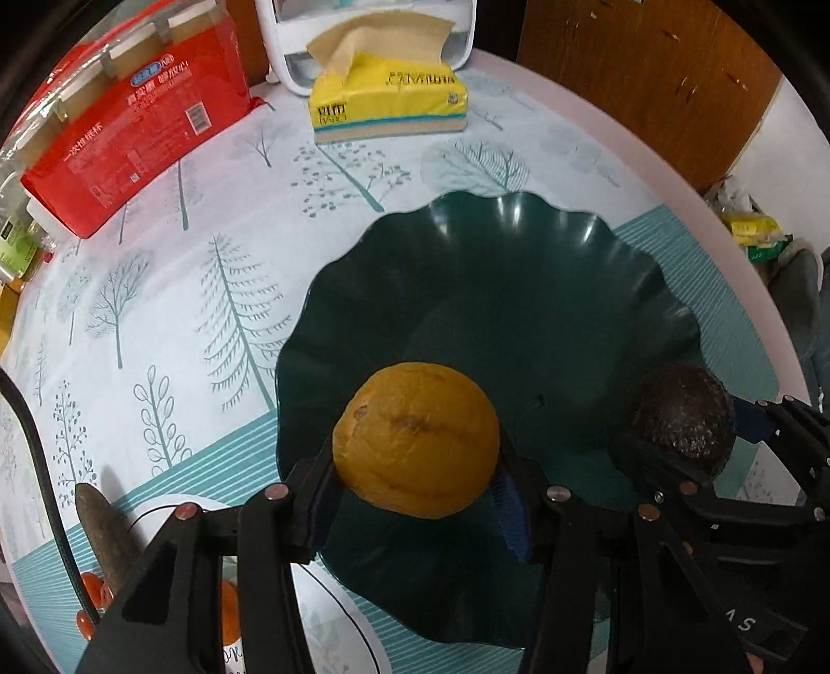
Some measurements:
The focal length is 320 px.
Input: Would turning the camera to the right make the dark avocado drift toward the edge of the frame?
Output: No
Input: Would denying that the yellow-orange citrus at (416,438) is to the right of the dark avocado be a mistake?
Output: No
